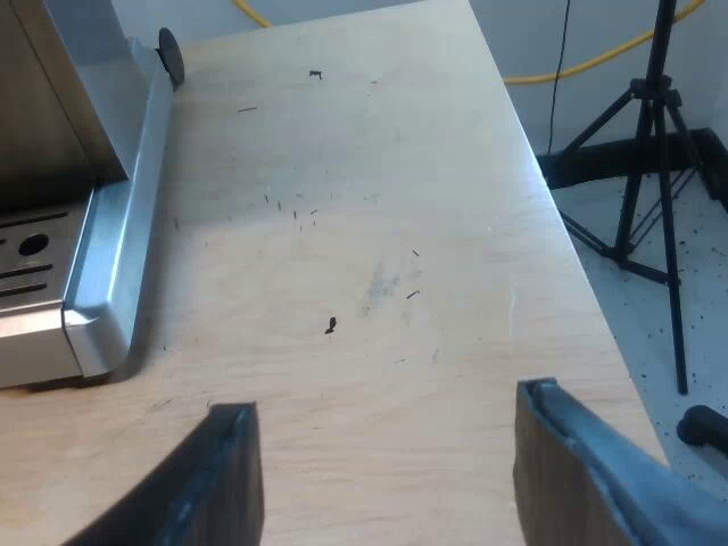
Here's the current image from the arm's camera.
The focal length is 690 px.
Q: Say which is more distant from the camera: point (x=5, y=89) or point (x=309, y=180).
A: point (x=309, y=180)
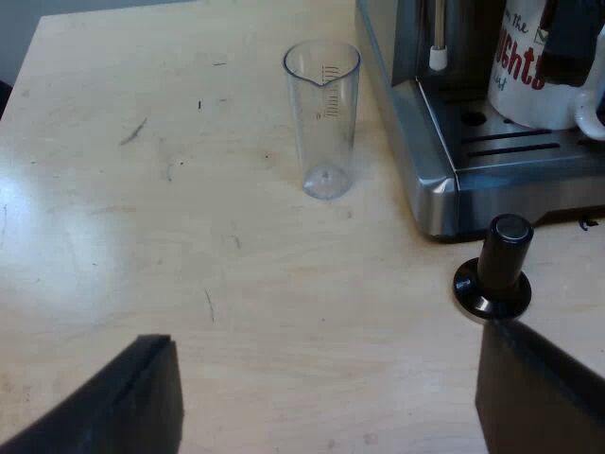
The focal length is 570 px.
Q: Say which is more distant from the camera: point (x=372, y=155) or point (x=158, y=426).
A: point (x=372, y=155)
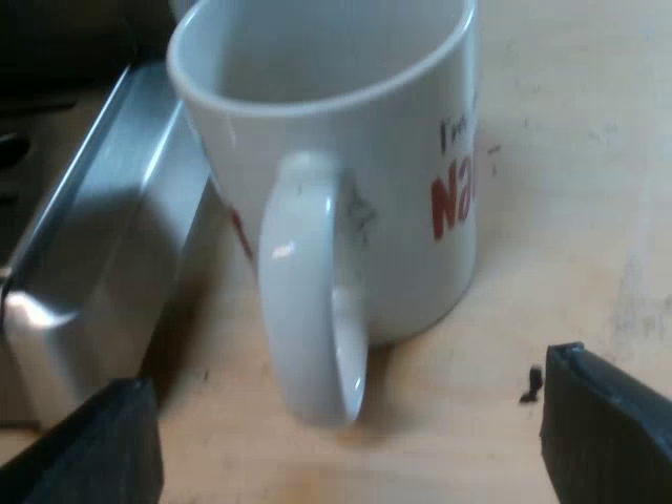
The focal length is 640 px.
Q: Say which is more distant from the camera: point (x=454, y=447) or point (x=533, y=19).
A: point (x=533, y=19)
